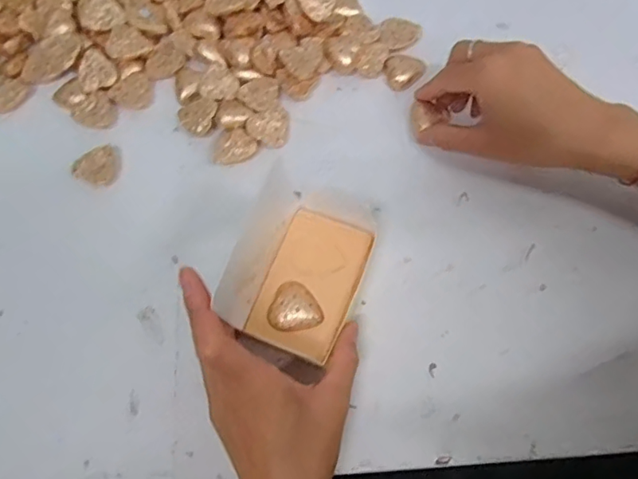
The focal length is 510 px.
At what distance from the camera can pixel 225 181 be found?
0.399 m

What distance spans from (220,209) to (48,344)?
6.13 inches

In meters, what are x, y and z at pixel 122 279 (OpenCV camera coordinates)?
(-0.147, 0.030, 0.383)

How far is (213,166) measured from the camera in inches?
15.94

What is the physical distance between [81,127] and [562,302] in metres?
0.400

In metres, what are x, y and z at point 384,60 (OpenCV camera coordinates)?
(0.055, -0.150, 0.427)

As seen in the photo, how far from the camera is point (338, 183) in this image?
0.390 m

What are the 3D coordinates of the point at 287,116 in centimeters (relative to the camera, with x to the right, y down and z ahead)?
(-2.6, -9.9, 41.4)

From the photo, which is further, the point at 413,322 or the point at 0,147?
the point at 0,147

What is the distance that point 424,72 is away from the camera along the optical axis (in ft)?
1.403

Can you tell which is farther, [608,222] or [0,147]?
[0,147]

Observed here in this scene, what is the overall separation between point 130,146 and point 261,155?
4.36 inches

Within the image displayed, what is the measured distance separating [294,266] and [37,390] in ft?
0.647

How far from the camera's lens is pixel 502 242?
0.374 meters

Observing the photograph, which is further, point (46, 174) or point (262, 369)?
point (46, 174)

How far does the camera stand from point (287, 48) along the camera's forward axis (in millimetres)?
437

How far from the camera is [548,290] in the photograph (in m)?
0.360

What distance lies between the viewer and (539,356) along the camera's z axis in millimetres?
344

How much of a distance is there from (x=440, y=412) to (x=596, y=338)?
120 mm

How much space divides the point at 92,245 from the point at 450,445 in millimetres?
296

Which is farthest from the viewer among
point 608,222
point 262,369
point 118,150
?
point 118,150

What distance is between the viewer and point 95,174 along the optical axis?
1.302 ft

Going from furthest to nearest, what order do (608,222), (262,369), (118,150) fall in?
(118,150)
(608,222)
(262,369)
